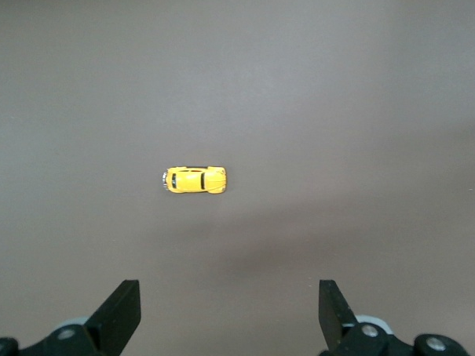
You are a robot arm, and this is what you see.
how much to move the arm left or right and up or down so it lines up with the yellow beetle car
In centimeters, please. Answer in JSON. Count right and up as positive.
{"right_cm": -10.9, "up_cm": 1.6}
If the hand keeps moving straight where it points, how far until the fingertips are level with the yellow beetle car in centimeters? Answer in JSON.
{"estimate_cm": 35.9}
